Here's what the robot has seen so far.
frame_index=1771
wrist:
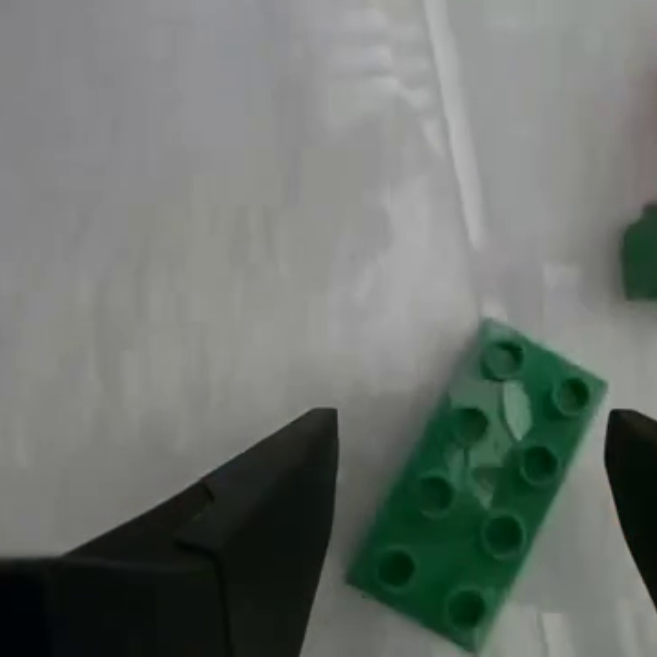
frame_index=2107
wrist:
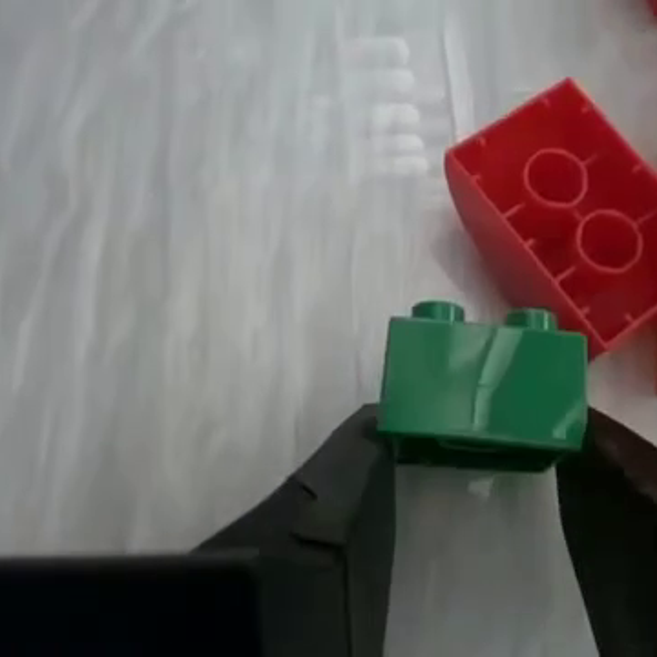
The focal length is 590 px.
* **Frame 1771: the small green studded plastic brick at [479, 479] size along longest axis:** 64mm
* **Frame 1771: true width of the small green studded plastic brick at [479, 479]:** 32mm
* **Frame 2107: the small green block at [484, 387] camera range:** 87mm
